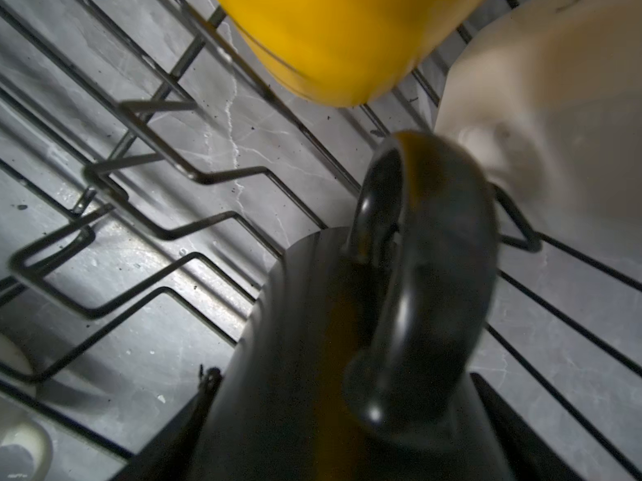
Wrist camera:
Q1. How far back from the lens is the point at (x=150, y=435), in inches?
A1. It's 8 inches away.

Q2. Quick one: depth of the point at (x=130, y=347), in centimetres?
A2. Close to 18 centimetres.

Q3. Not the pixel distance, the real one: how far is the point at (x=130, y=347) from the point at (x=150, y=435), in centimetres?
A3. ~6 centimetres

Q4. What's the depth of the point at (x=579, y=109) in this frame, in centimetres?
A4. The camera is 5 centimetres from the point at (x=579, y=109).

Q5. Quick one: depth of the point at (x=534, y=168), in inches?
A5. Approximately 3 inches.

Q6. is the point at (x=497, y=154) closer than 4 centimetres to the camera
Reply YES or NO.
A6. NO

